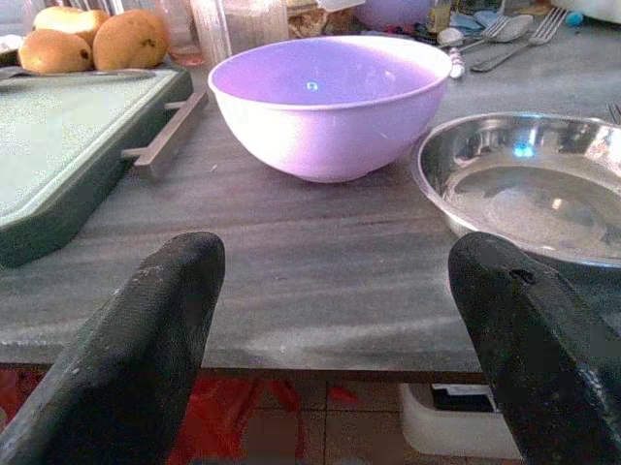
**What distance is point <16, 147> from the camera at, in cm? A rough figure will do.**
It's about 27 cm away.

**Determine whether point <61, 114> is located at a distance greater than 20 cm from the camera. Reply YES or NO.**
YES.

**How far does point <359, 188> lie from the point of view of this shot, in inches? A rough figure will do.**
Somewhere near 9 in.

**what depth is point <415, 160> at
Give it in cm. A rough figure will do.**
Close to 20 cm.

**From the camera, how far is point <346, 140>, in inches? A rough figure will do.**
Depth: 7 in.

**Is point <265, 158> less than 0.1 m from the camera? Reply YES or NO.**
NO.

